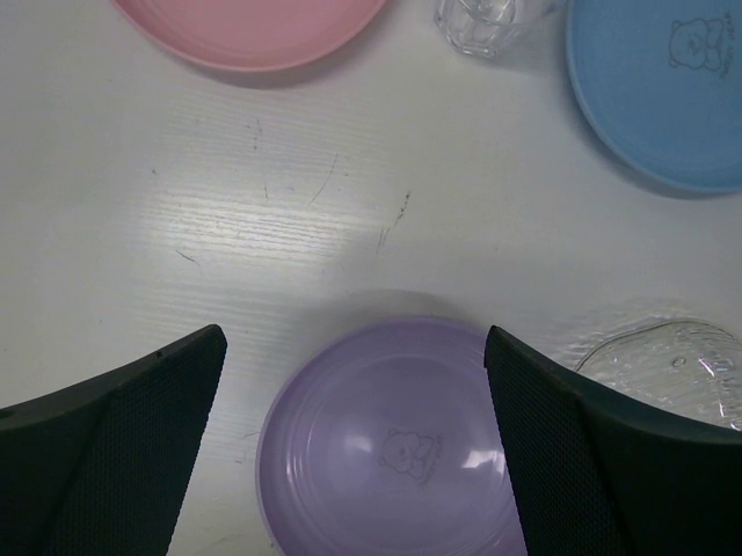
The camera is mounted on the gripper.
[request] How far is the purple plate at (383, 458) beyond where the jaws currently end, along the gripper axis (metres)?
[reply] 0.021 m
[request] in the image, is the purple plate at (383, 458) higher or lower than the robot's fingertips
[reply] lower
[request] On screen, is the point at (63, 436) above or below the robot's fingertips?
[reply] below
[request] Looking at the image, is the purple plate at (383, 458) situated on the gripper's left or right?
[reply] right
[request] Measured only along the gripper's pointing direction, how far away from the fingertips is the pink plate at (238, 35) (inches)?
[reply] 8.7 in
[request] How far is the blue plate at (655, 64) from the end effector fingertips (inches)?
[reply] 11.8 in
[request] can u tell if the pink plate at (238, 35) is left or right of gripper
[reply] left
